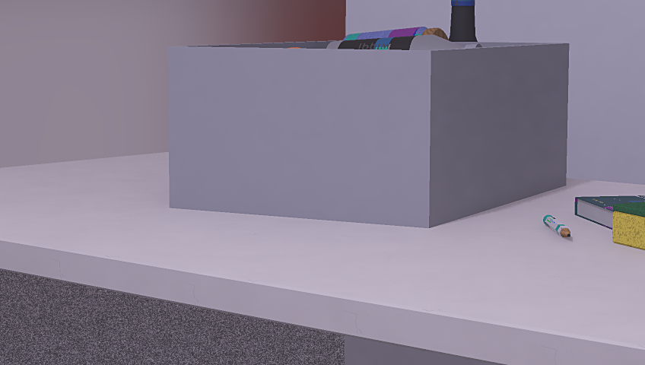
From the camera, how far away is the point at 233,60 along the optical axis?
1497 millimetres

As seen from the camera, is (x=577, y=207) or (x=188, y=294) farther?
(x=577, y=207)

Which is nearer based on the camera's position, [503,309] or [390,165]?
[503,309]

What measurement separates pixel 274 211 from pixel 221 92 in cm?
13.4

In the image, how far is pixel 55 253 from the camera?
1293 mm

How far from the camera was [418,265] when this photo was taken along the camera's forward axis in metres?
1.204

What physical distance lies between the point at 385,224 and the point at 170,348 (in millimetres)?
3215

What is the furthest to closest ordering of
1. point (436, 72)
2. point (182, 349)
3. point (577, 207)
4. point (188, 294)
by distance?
1. point (182, 349)
2. point (577, 207)
3. point (436, 72)
4. point (188, 294)

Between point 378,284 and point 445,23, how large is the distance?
1.265 meters

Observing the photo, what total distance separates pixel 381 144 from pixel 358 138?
25mm

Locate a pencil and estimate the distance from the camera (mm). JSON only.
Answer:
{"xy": [557, 226], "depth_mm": 1371}

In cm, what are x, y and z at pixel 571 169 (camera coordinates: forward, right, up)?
(220.4, 37.4, 2.0)

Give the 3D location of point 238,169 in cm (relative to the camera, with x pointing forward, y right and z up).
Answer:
(150.7, -8.6, 1.4)

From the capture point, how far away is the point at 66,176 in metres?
1.842

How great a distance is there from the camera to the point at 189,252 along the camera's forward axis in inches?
49.98

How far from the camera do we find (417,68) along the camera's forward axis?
1.400m

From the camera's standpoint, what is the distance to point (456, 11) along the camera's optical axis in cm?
183.5

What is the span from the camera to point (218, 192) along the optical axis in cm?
152.2
